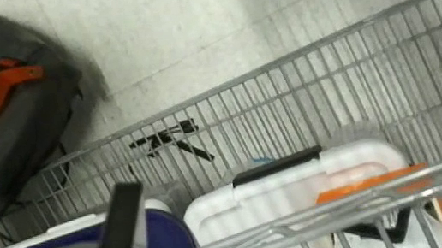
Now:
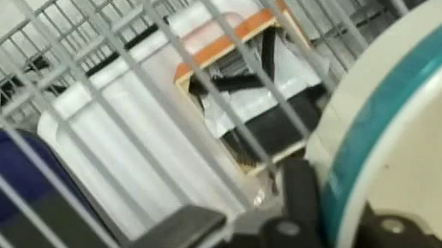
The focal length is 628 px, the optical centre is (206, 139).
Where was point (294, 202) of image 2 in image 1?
on the gripper
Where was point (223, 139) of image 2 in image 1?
out of view
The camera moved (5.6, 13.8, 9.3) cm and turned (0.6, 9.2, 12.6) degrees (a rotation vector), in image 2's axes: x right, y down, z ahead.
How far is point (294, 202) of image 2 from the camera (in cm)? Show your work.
In image 1: it moves with the camera, so can't triangulate
Estimated depth ≈ 14.1 cm
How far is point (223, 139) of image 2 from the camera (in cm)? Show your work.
In image 1: out of view, so can't triangulate
Estimated depth ≈ 67.5 cm
